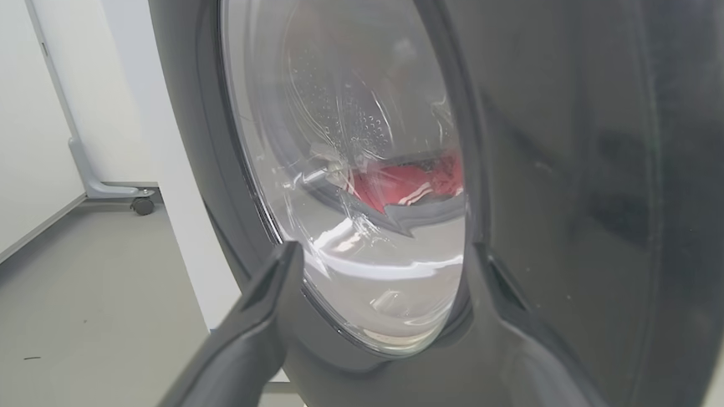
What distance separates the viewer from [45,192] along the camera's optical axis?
101.8 cm

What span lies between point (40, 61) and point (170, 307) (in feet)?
2.259

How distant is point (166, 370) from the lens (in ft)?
2.108

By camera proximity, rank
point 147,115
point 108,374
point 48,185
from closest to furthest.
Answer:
1. point 147,115
2. point 108,374
3. point 48,185

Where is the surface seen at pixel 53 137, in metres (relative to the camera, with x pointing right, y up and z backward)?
(-0.750, 0.161, -1.029)

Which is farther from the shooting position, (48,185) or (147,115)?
(48,185)

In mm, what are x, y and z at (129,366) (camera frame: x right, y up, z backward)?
(-363, -255, -649)

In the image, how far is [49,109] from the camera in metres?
1.016

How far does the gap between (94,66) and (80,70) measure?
40 mm

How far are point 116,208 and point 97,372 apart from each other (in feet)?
1.872

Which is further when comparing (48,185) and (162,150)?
(48,185)

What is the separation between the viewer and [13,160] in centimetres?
93.0

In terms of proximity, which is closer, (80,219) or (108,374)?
(108,374)

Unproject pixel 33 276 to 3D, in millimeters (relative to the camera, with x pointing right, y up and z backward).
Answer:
(-654, -146, -838)

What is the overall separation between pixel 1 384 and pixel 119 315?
0.183 metres

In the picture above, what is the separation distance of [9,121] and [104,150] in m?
0.215

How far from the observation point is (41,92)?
0.988 meters

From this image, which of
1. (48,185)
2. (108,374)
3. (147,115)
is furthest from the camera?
(48,185)

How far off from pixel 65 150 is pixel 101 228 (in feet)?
0.790

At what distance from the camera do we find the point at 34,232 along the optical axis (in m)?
0.979

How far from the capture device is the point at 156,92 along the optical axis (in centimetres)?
41.9

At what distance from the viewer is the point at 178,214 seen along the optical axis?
0.483 meters

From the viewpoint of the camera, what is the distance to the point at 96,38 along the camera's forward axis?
0.963 meters
